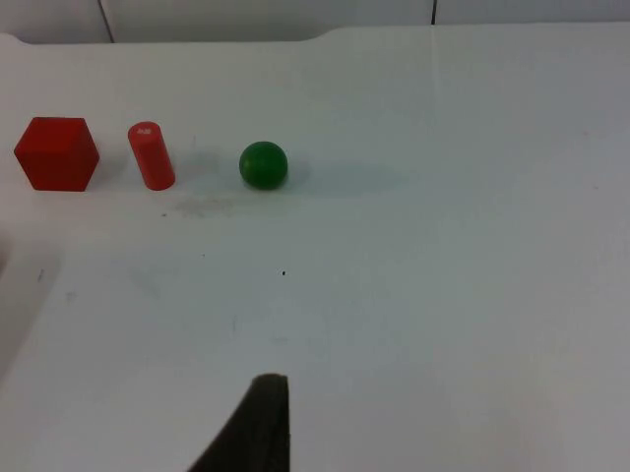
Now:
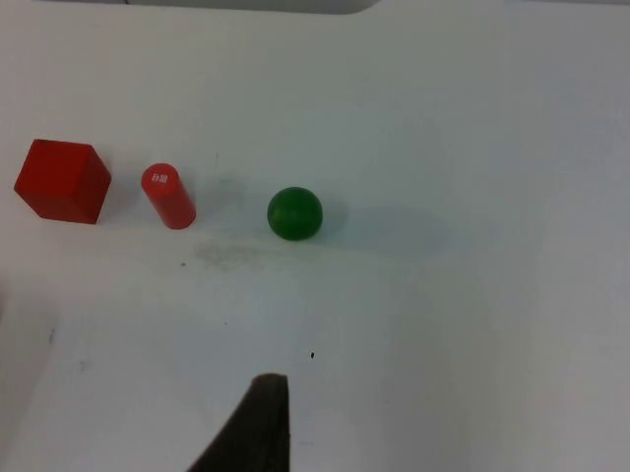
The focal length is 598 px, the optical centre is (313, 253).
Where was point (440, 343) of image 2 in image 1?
[398, 256]
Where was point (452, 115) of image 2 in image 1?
[394, 99]
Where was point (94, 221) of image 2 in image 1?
[84, 189]
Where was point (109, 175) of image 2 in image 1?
[98, 154]
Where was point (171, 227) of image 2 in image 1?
[153, 189]
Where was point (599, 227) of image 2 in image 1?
[527, 165]
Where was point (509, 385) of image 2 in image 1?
[461, 282]
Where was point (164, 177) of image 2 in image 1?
[148, 130]
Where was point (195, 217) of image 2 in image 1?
[175, 181]
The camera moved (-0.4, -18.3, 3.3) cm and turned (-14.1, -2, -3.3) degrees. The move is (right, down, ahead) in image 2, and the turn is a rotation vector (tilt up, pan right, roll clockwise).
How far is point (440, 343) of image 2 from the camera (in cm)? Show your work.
In image 1: (398, 256)
Lens distortion: small
Corrected for the turn = (398, 256) rotated by (14.1, 2, 3.3) degrees = (426, 111)
Disparity in y = 111 − 343 = -232 px
Pixels from centre = 111 − 253 = -142 px
Depth = (focal length × move down − pixels from centre × move ahead) ÷ disparity = (598 × (-18.3) − (-142) × 3.3) ÷ (-232) = (-10943.4 − (-468.6)) ÷ (-232) = -10474.8 ÷ (-232) = 45.1 cm
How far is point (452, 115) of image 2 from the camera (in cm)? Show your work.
In image 1: (394, 99)
Lens distortion: small
Corrected for the turn = (394, 99) rotated by (14.1, 2, 3.3) degrees = (439, -67)
Disparity in y = -67 − 115 = -182 px
Pixels from centre = -67 − 253 = -320 px
Depth = (focal length × move down − pixels from centre × move ahead) ÷ disparity = (598 × (-18.3) − (-320) × 3.3) ÷ (-182) = (-10943.4 − (-1056)) ÷ (-182) = -9887.4 ÷ (-182) = 54.3 cm
